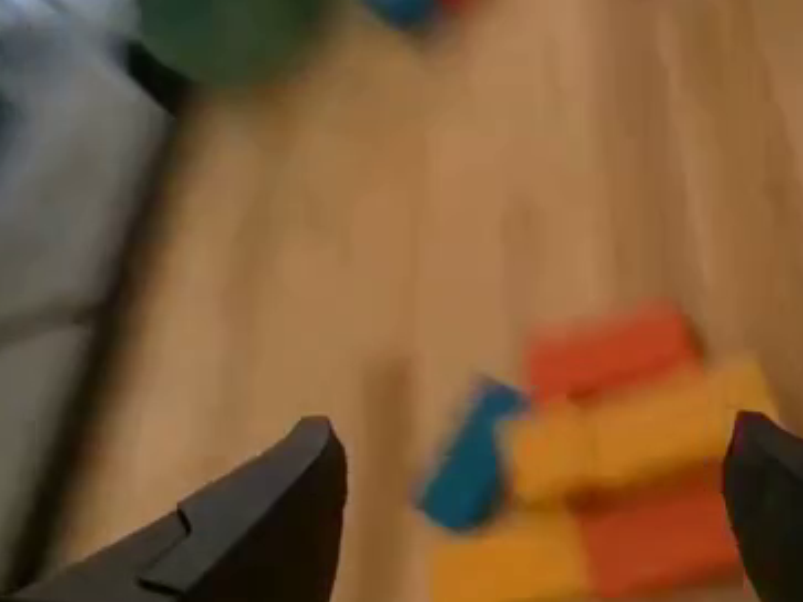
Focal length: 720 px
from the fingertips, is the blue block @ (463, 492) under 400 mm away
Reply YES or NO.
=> YES
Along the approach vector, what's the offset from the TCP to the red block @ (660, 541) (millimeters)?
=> about 99 mm
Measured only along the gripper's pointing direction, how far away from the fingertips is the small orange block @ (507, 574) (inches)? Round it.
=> about 4 in
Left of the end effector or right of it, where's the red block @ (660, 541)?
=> right
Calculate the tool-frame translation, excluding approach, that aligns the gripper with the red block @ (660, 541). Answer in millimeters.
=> right by 53 mm; down by 88 mm
